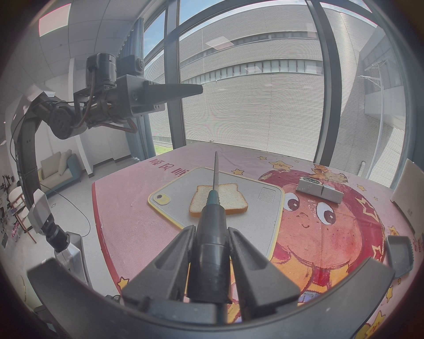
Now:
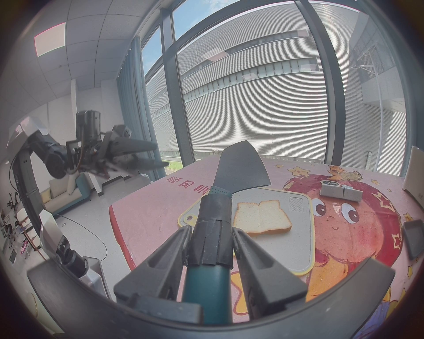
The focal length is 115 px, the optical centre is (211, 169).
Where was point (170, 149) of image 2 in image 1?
[163, 134]
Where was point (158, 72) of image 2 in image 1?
[158, 56]
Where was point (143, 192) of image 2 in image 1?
[125, 171]
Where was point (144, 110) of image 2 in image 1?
hidden
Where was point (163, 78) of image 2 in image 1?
[162, 62]
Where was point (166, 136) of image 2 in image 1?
[160, 121]
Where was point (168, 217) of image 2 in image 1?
[141, 194]
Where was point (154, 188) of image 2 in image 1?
[136, 168]
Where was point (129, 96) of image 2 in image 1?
hidden
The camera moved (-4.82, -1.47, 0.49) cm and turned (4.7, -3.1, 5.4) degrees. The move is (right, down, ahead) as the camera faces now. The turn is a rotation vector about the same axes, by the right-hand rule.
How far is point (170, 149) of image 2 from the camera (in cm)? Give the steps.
In image 1: (163, 134)
Lens distortion: small
Corrected for the turn = (163, 134) rotated by (-4.7, 3.1, -5.4) degrees = (168, 149)
Disparity in x = 168 - 170 = -2 px, too small to triangulate
Estimated depth ~ 172.1 cm
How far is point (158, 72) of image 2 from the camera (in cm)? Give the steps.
In image 1: (158, 56)
Lens distortion: too large to triangulate
Estimated depth ~ 123.4 cm
